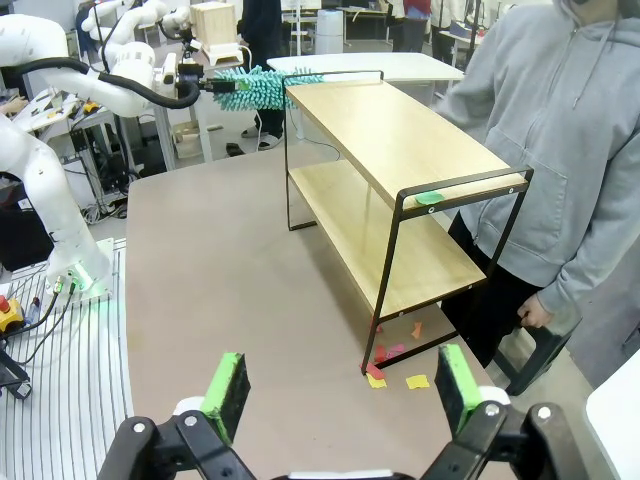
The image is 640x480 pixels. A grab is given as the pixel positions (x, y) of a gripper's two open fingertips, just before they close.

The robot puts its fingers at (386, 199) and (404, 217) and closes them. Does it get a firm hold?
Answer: No

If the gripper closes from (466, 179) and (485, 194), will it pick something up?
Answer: Yes

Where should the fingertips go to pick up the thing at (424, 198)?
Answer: [[465, 172], [514, 191]]

